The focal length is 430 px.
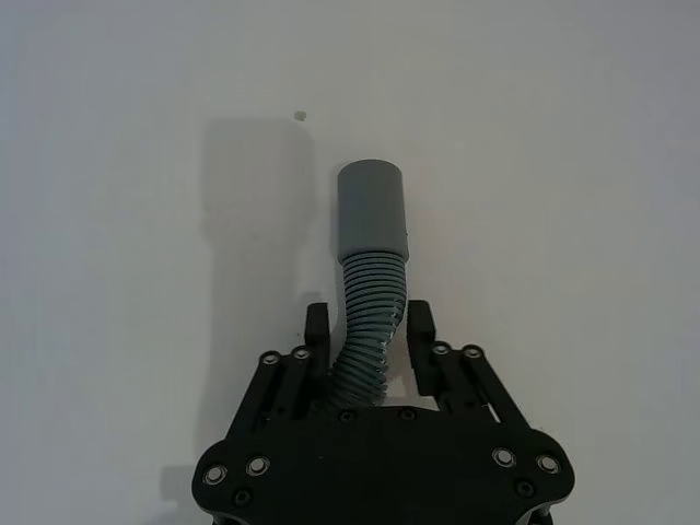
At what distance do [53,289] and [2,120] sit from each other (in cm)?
8.2

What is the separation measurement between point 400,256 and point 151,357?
0.346 feet

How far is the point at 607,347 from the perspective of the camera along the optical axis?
184mm

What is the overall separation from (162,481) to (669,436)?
20.3 centimetres

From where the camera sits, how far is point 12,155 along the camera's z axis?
0.601 feet

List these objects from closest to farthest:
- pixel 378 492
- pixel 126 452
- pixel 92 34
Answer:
1. pixel 378 492
2. pixel 126 452
3. pixel 92 34

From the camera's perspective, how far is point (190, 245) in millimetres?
180

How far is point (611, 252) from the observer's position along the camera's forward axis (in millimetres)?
196

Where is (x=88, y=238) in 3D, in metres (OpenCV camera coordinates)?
(-0.110, -0.010, 0.177)

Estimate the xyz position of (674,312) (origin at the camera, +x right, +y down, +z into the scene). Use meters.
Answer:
(0.145, 0.022, 0.191)

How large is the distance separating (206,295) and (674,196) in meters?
0.222

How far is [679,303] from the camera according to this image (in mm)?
192

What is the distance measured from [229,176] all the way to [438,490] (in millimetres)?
148

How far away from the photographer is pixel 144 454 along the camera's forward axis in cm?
15.8

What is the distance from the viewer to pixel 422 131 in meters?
0.202

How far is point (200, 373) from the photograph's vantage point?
0.549 ft

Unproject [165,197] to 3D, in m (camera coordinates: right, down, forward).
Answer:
(-0.080, -0.028, 0.184)

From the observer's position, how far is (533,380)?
0.583 feet

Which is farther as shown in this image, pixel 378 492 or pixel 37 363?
pixel 37 363

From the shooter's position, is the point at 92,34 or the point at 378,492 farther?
the point at 92,34

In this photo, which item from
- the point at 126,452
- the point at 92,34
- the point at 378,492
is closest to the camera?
the point at 378,492

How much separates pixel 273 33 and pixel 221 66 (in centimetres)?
3.1
